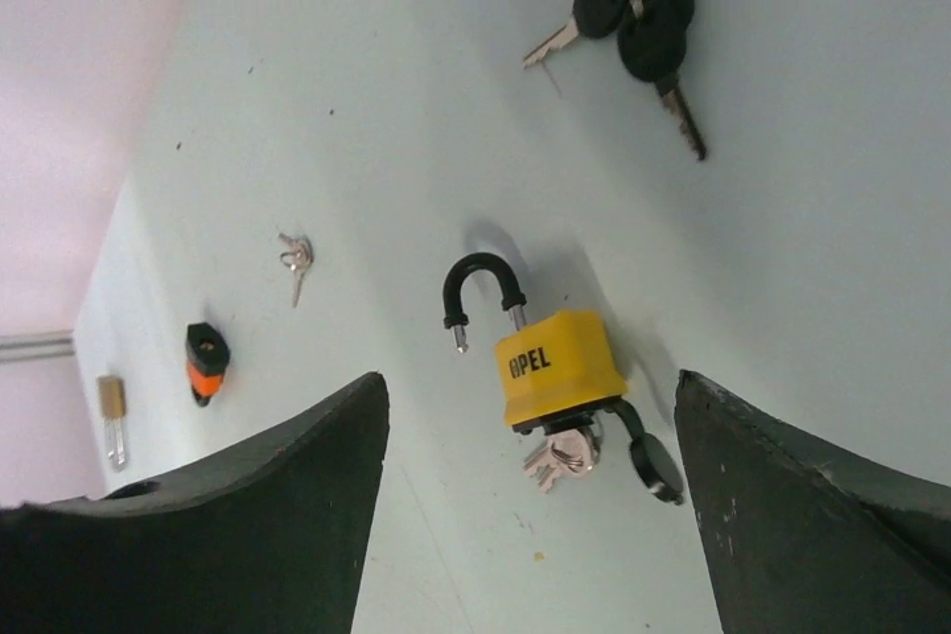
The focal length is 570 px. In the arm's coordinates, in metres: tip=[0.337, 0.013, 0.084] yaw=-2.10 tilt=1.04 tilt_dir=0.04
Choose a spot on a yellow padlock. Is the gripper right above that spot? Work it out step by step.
Yellow padlock: pixel (559, 362)
Spot straight below the gripper: (668, 357)
Gap right in the picture ≈ -0.027 m
Gap up in the picture ≈ -0.001 m
Picture right, in the arm's axes = (cos(yaw), sin(yaw)) = (cos(-2.10), sin(-2.10)) = (-0.505, -0.863)
Picture up, in the arm's axes = (-sin(yaw), cos(yaw)) = (0.863, -0.505)
Move = gap right × picture right + gap up × picture up = -0.027 × (-0.505, -0.863) + (-0.001) × (0.863, -0.505) = (0.013, 0.024) m
Goal = tip + move = (0.337, 0.013) + (0.013, 0.024) = (0.350, 0.037) m
Distance to move = √(0.013² + 0.024²) = 0.027 m
Lined up (within 0.02 m)? 0.027 ≥ 0.02, so no
